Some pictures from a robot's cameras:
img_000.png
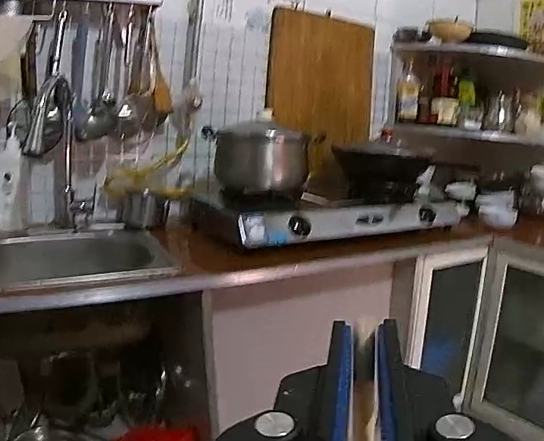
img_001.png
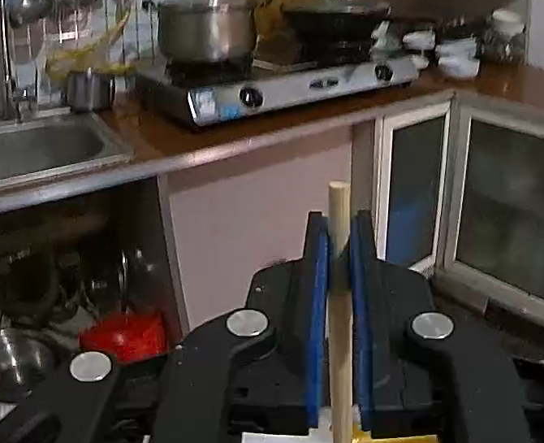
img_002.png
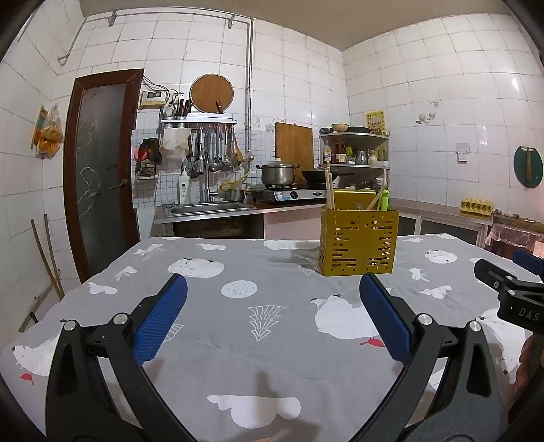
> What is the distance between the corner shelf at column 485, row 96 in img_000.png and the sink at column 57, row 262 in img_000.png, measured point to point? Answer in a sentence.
The distance is about 164 cm.
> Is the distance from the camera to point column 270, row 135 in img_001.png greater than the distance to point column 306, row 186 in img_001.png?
nope
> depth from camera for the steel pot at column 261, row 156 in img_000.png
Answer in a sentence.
It's roughly 113 cm from the lens.
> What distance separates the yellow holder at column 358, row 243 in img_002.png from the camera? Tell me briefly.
Depth: 38 cm.
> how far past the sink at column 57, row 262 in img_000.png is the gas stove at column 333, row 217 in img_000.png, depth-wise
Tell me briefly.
16 cm, approximately.
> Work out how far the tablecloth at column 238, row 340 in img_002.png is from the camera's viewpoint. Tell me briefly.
Around 22 cm.
